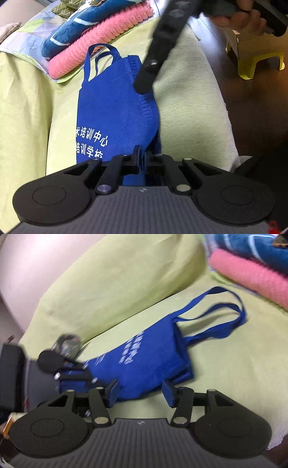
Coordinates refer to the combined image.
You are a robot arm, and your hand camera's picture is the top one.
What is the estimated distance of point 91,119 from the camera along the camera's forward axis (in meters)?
0.20

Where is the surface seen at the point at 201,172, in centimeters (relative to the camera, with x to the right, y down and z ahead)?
(3.2, 3.2, 6.6)

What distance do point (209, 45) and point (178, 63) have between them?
65.6 centimetres

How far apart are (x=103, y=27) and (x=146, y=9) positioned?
0.14m

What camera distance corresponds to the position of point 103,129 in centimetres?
18.9

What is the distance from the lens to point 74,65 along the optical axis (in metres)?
0.45

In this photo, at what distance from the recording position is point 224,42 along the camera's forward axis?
23.78 inches

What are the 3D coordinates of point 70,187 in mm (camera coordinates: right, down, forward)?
(-36, 35, 53)

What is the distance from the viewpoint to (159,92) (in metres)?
0.21

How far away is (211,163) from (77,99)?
0.39 metres

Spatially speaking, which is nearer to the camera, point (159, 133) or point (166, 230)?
point (166, 230)

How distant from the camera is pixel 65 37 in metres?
0.37

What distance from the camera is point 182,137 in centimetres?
16.5

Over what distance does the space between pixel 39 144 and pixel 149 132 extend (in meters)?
0.48

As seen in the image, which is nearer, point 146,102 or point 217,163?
point 217,163

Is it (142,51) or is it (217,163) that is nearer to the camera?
(217,163)

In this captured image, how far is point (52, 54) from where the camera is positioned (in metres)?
0.43
